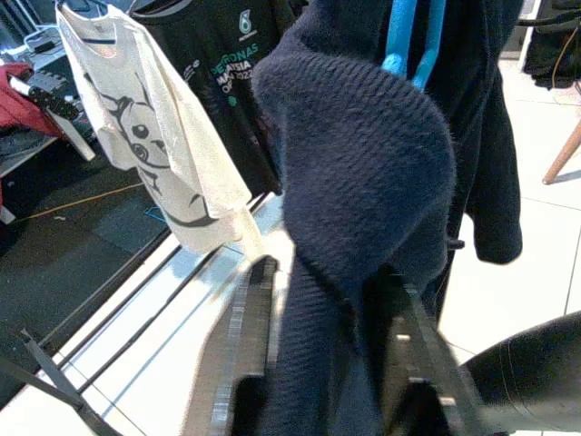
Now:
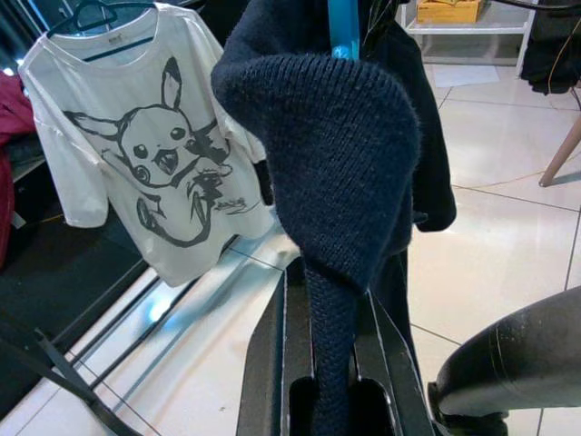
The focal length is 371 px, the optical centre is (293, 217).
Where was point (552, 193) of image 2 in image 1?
[555, 192]
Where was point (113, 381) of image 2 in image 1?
[104, 384]
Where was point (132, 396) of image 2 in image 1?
[122, 399]
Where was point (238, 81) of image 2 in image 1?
moved
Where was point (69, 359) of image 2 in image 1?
[57, 361]
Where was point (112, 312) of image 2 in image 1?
[102, 312]
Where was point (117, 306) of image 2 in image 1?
[108, 306]
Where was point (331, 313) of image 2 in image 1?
on the gripper
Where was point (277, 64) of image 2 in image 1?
moved
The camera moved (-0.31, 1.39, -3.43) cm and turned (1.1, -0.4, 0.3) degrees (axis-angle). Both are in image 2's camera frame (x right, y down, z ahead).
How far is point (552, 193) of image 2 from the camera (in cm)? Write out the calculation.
Match in image 1: (555, 192)
Lens distortion: small
Corrected for the turn = (555, 192) rotated by (-1.1, 0.4, -0.3) degrees = (558, 198)
Shift in x = 558 - 552 = 6 px, too small to triangulate
Depth by eye: about 116.1 cm
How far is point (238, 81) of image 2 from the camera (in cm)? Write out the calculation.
Match in image 1: it moved, so can't triangulate
Depth by eye: about 9.2 cm
